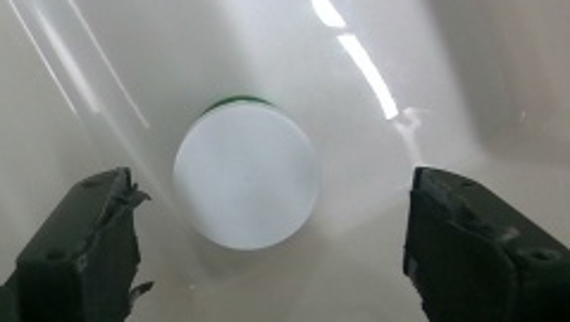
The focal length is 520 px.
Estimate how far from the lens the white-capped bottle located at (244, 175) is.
~13.7 cm
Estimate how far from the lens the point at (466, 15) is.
~19.4 cm
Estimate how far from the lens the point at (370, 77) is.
~19.5 cm
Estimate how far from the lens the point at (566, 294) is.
~7.3 cm
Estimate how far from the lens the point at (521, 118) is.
~19.9 cm
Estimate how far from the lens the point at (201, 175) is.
~13.6 cm
